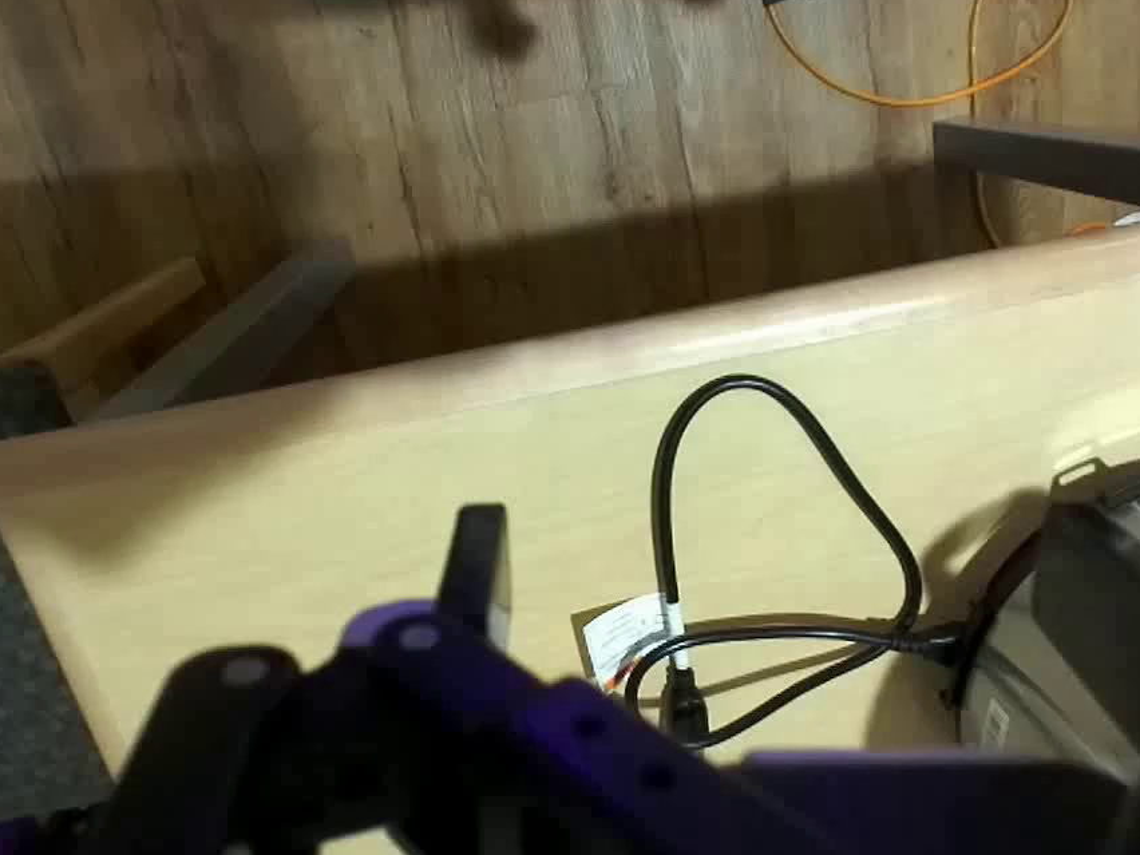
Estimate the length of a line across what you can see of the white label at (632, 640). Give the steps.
Real size ≈ 4.8 cm
Endpoints: (588, 654), (666, 631)
Size in the image = sqrt((666 - 588)^2 + (654 - 631)^2) = 81 px
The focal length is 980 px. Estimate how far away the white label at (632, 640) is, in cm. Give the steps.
Depth = focal length * real size / size in the image = 980 * 4.8 / 81 = 58.1 cm
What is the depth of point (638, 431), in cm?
53.8
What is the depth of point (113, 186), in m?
1.260
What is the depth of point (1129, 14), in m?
1.192
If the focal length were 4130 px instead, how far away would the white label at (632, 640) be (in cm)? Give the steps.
Depth = focal length * real size / size in the image = 4130 * 4.8 / 81 = 244.7 cm
